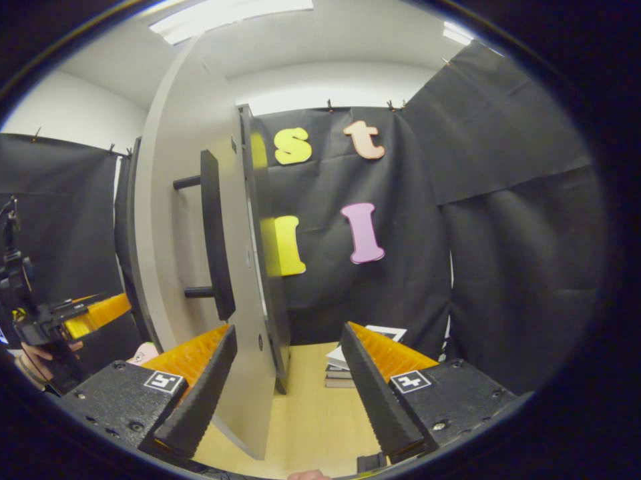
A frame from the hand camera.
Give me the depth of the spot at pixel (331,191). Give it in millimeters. 1122
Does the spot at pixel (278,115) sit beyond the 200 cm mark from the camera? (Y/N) N.
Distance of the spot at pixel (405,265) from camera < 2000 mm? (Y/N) Y.
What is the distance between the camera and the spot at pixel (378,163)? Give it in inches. 44.3
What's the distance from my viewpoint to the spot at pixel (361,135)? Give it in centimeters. 112.6
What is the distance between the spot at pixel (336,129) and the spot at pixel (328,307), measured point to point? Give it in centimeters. 116.7
